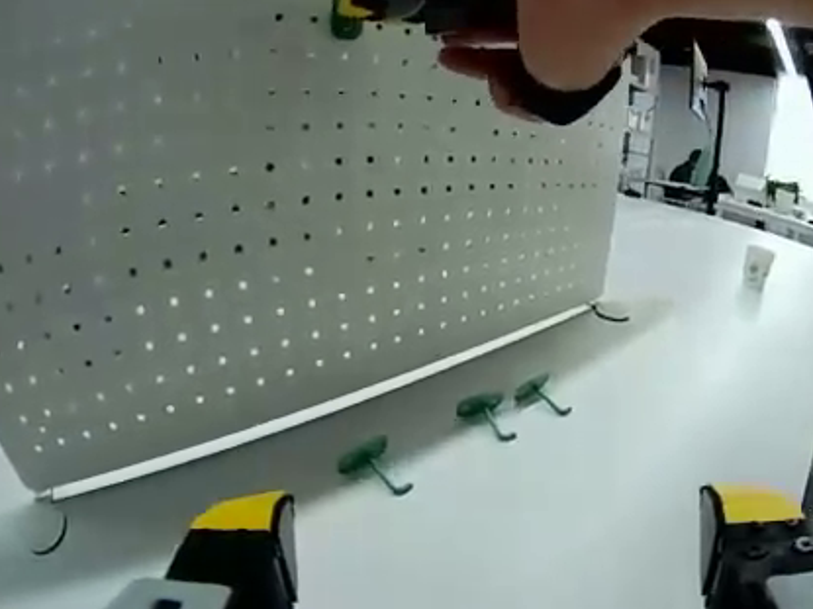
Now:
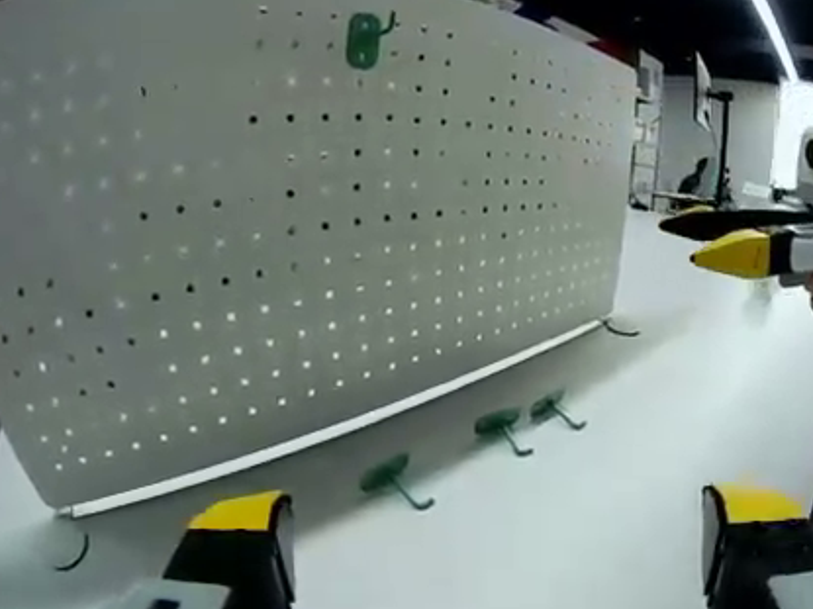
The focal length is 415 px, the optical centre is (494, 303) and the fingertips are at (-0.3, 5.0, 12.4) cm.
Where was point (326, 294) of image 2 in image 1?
[306, 271]
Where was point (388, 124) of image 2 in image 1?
[373, 98]
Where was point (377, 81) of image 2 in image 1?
[361, 54]
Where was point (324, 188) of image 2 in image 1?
[305, 162]
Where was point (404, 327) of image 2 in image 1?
[386, 306]
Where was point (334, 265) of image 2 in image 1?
[315, 240]
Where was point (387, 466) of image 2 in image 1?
[365, 449]
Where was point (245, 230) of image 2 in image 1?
[227, 203]
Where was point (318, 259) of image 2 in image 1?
[299, 234]
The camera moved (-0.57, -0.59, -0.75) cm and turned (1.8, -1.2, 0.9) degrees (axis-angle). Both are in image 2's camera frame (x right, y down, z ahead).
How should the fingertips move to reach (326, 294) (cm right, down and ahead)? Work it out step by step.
Same point in image 1: (306, 271)
Lens distortion: too large to triangulate
Depth ≈ 29.4 cm
Right of the camera ≈ -12.6 cm
Down from the camera ≈ -0.6 cm
From the fingertips = (right, down, depth) - fingertips = (-12.6, -0.6, 29.4) - (-0.3, 5.0, 12.4) = (-12.3, -5.6, 17.0) cm
Between the fingers? no
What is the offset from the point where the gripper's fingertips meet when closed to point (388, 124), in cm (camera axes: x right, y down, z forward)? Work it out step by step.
Same point in image 1: (373, 98)
Lens distortion: too large to triangulate
Depth ≈ 28.3 cm
Right of the camera ≈ -7.9 cm
Down from the camera ≈ -13.4 cm
From the fingertips = (right, down, depth) - fingertips = (-7.9, -13.4, 28.3) - (-0.3, 5.0, 12.4) = (-7.6, -18.4, 15.9) cm
Between the fingers? no
